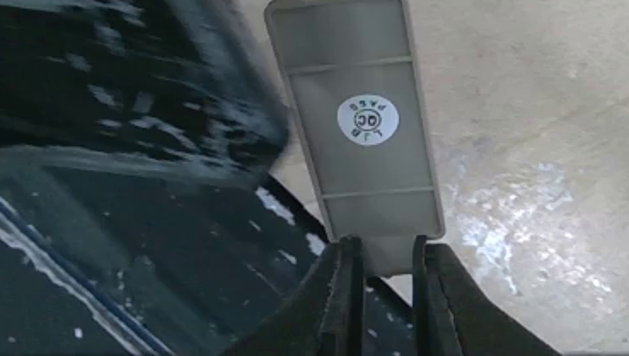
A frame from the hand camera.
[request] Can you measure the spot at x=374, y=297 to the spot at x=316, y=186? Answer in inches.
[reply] 2.9 in.
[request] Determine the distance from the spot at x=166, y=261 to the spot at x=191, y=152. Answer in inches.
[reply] 5.2 in.
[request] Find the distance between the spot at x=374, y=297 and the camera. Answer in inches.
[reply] 8.2 in.
